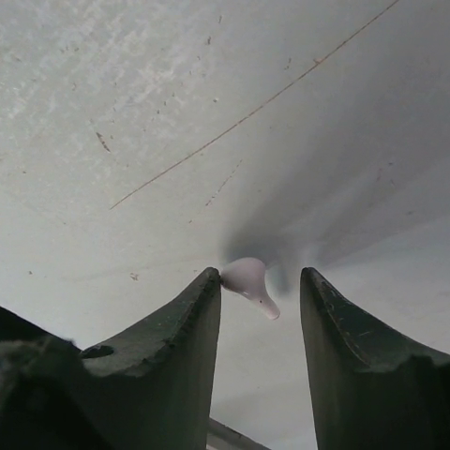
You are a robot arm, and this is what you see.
For the pinkish earbud at (244, 271), what's the left/right correction for the gripper? Left by 0.5 centimetres.
What is the distance between the camera and the pinkish earbud at (244, 271)? 15.1 centimetres.
